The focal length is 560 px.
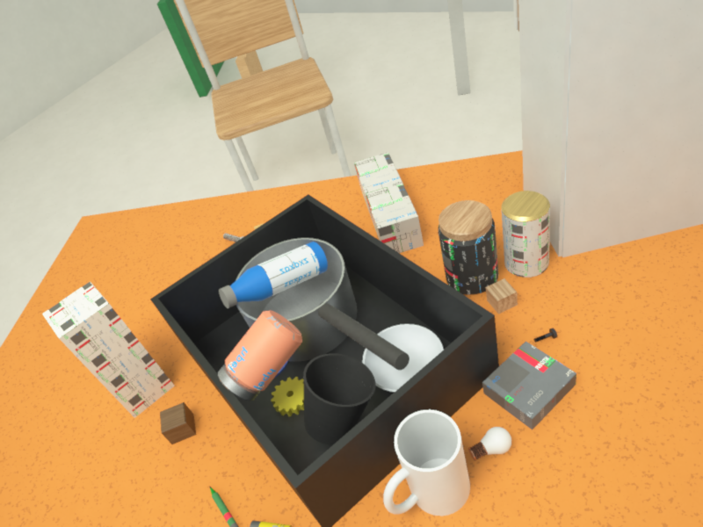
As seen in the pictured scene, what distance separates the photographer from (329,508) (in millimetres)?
639

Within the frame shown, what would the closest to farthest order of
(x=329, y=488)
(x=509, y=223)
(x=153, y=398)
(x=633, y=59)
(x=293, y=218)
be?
(x=329, y=488) → (x=633, y=59) → (x=509, y=223) → (x=153, y=398) → (x=293, y=218)

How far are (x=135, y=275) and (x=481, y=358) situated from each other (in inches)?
27.55

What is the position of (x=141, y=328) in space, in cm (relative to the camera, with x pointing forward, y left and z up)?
(97.7, 36.3, -11.3)

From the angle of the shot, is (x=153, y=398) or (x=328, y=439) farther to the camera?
(x=153, y=398)

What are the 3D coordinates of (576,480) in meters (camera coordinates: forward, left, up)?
(0.636, -0.254, -0.244)

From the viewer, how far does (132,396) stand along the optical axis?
822 mm

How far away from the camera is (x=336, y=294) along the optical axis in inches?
31.17

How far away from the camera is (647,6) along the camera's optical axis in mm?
620

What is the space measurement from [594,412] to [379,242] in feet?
1.163

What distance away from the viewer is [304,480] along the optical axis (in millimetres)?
582

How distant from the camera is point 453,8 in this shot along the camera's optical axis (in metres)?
2.427

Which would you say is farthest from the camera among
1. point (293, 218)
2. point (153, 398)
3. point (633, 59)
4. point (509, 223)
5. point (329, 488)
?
point (293, 218)

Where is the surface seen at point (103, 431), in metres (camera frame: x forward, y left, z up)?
(0.838, 0.368, -0.250)

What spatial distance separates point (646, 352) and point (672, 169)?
25.7 centimetres

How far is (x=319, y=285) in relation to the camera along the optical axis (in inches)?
36.89

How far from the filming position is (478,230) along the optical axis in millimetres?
773

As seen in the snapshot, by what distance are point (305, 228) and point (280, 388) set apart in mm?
284

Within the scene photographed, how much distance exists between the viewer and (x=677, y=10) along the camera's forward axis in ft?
2.058

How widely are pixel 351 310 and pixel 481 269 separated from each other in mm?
200

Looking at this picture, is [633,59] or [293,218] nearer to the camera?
[633,59]

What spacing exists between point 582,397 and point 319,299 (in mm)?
413

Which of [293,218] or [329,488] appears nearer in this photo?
[329,488]
